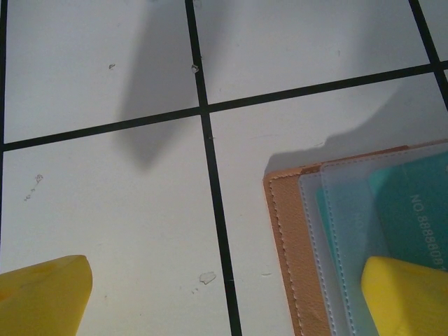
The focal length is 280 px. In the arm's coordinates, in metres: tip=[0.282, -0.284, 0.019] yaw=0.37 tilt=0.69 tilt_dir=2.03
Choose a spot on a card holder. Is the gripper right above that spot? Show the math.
Card holder: pixel (285, 231)
Where the gripper would land: (229, 265)
Offset right in the picture ≈ 0.021 m
Offset up in the picture ≈ 0.013 m
Picture right, in the arm's axes = (cos(yaw), sin(yaw)) = (cos(0.37), sin(0.37)) = (0.932, 0.362)
Picture up, in the arm's axes = (-sin(yaw), cos(yaw)) = (-0.362, 0.932)
Move = offset right × picture right + offset up × picture up = 0.021 × (0.932, 0.362) + 0.013 × (-0.362, 0.932) = (0.015, 0.020) m
New position = tip + move = (0.282, -0.284) + (0.015, 0.020) = (0.297, -0.264) m
Length of the move = √(0.015² + 0.020²) = 0.025 m
Lined up (within 0.02 m)? 0.025 ≥ 0.02, so no
